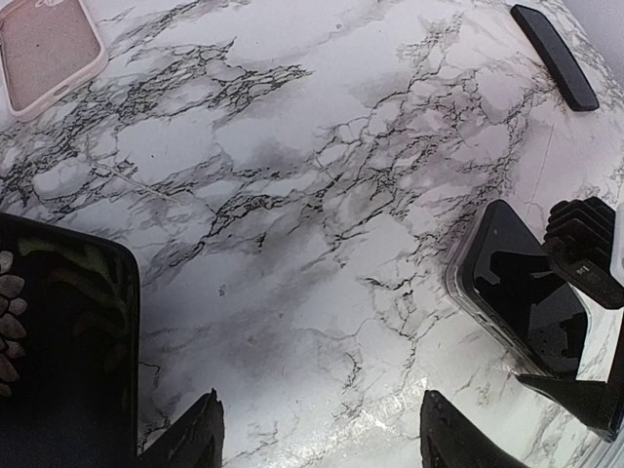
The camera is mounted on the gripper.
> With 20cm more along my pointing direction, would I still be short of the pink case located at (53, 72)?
Nope
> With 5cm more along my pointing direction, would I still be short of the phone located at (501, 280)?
Yep
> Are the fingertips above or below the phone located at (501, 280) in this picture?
Below
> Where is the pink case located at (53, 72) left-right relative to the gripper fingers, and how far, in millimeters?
Left: 180mm
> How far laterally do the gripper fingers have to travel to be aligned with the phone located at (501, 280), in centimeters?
Right: 10.3cm
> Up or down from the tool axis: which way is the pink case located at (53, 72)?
Up
